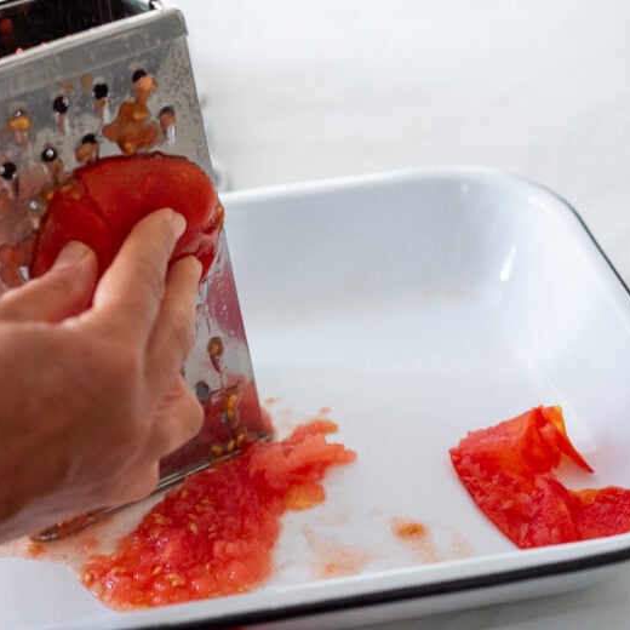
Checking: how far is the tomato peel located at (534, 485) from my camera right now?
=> ~26.8 inches
